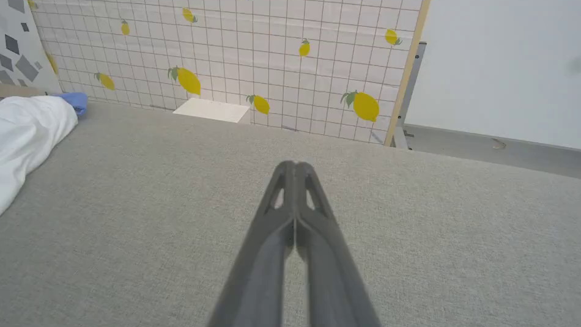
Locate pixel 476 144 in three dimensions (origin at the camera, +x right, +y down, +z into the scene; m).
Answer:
(0.674, -0.069, 1.102)

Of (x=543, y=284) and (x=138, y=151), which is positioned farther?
(x=138, y=151)

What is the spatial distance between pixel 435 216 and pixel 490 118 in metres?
0.908

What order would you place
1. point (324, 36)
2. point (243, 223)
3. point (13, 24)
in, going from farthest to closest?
point (13, 24) > point (324, 36) > point (243, 223)

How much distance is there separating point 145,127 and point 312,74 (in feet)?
1.881

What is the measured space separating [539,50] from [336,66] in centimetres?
61.9

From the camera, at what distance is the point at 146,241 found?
270mm

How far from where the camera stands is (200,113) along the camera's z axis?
943 millimetres

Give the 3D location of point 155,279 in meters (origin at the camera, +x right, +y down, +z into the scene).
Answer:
(-0.107, 0.092, 0.242)

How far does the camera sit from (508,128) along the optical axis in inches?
40.86

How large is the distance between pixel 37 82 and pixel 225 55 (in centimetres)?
84.6

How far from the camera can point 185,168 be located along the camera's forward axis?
14.06 inches

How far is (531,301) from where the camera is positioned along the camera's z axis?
0.253 m

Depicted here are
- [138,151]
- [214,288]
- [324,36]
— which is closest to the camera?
[214,288]

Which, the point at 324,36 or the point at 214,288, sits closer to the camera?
the point at 214,288

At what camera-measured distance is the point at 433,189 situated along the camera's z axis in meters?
0.362

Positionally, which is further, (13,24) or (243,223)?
(13,24)

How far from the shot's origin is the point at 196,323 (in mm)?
220

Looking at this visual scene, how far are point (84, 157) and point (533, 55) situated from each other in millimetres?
1169

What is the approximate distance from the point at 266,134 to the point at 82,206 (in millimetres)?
245

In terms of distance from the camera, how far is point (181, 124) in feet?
1.490

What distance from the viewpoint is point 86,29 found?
3.163 ft

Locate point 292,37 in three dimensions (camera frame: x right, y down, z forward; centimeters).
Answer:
(0.7, -36.0, 84.0)
